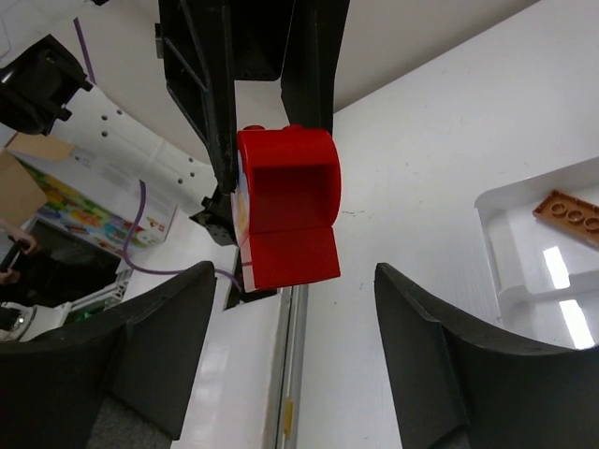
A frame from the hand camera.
Is the glossy red single-stud plastic brick seen at (285,201) positioned less than 1 cm from the arm's fingertips? Reply YES or NO.
Answer:
NO.
